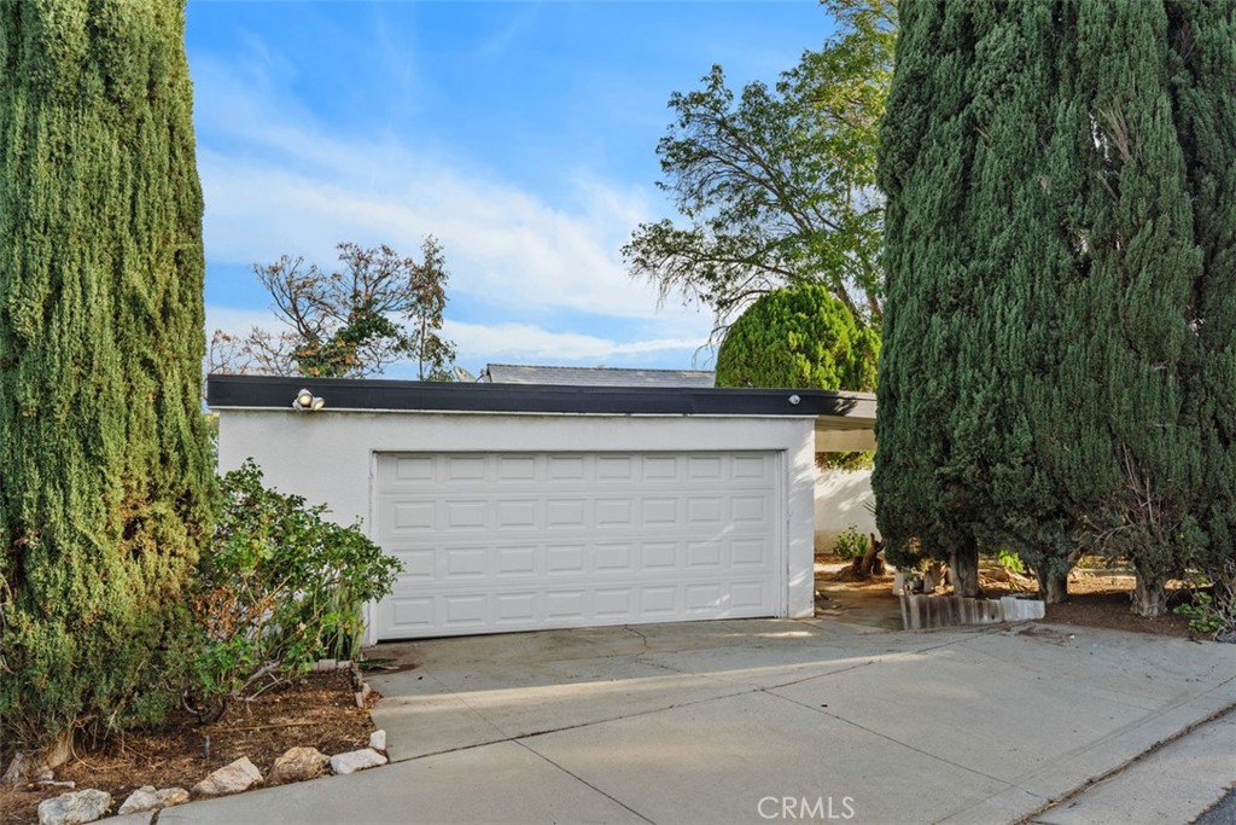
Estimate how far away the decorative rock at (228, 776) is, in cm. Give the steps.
Endpoints: (196, 796), (257, 767)
True span ≈ 26.4 cm
Span in the image = √((257 - 196)² + (796 - 767)²) = 68 px
Focal length ≈ 860 px
Distance from the camera = focal length × true span / span in the image = 860 × 26.4 / 68 = 333.9 cm
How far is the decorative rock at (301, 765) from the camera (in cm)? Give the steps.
Endpoints: (270, 768), (328, 759)
True span ≈ 23.8 cm
Span in the image = √((328 - 270)² + (768 - 759)²) = 59 px
Distance from the camera = focal length × true span / span in the image = 860 × 23.8 / 59 = 346.9 cm
